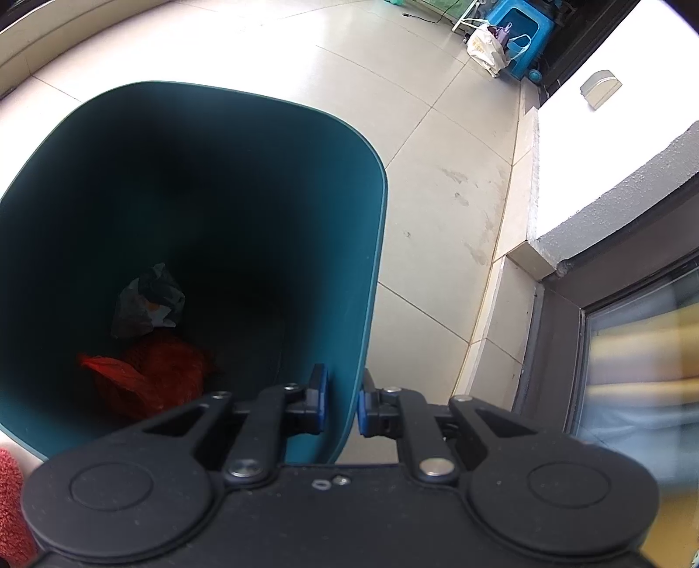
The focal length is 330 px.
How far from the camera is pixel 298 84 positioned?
57.8 cm

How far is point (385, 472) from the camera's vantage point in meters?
0.06

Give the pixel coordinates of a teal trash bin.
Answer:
(362,244)

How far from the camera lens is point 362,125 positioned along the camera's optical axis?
579 mm

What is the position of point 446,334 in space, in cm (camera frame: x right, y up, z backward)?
(14.5, -5.0, -45.5)

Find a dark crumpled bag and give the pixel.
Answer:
(148,301)

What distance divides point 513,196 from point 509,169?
0.501 ft

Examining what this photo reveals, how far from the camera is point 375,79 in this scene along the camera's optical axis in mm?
675

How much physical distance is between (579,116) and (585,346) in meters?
0.54

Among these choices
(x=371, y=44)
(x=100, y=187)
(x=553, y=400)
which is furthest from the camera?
(x=371, y=44)

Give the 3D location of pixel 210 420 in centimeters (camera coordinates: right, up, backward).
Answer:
(-3.4, -3.0, -7.3)

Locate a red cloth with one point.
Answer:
(11, 498)

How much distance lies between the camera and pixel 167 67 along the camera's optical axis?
0.50 meters

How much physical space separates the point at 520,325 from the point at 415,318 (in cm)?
18.4

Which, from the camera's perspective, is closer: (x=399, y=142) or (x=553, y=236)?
(x=553, y=236)

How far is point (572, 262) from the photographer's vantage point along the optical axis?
0.44 metres

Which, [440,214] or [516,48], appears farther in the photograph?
[516,48]

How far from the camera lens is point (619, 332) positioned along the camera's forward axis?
0.30m

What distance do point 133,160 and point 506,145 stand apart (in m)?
0.90

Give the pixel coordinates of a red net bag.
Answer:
(144, 380)

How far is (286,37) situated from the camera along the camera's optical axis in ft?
2.16
